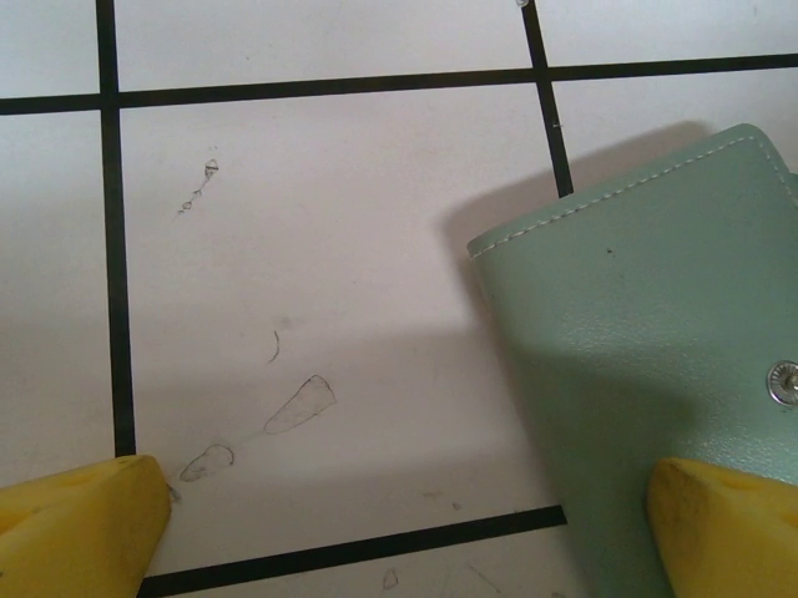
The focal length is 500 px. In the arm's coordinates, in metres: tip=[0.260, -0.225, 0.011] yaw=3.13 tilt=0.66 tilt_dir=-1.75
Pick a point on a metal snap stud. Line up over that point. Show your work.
Metal snap stud: pixel (782, 376)
Where the gripper would land: (399, 476)
Error right in the picture ≈ 0.074 m
Error up in the picture ≈ 0.020 m
Picture right, in the arm's axes = (cos(yaw), sin(yaw)) = (cos(3.13), sin(3.13)) = (-1.000, 0.012)
Picture up, in the arm's axes = (-sin(yaw), cos(yaw)) = (-0.012, -1.000)
Move = error right · picture right + error up · picture up = 0.074 · (-1.000, 0.012) + 0.020 · (-0.012, -1.000) = (-0.074, -0.019) m
Target = tip + move = (0.260, -0.225) + (-0.074, -0.019) = (0.186, -0.244) m
Length of the move = √((-0.074)² + (-0.019)²) = 0.076 m
Lined up already (within 0.02 m)? 0.076 ≥ 0.02, so no
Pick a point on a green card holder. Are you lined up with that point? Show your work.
Green card holder: pixel (641, 295)
Where the gripper would land: (399, 476)
Error right in the picture ≈ 0.047 m
Error up in the picture ≈ 0.036 m
Picture right, in the arm's axes = (cos(yaw), sin(yaw)) = (cos(3.13), sin(3.13)) = (-1.000, 0.012)
Picture up, in the arm's axes = (-sin(yaw), cos(yaw)) = (-0.012, -1.000)
Move = error right · picture right + error up · picture up = 0.047 · (-1.000, 0.012) + 0.036 · (-0.012, -1.000) = (-0.047, -0.035) m
Target = tip + move = (0.260, -0.225) + (-0.047, -0.035) = (0.213, -0.260) m
Length of the move = √((-0.047)² + (-0.035)²) = 0.059 m
Lined up (within 0.02 m)? 0.059 ≥ 0.02, so no
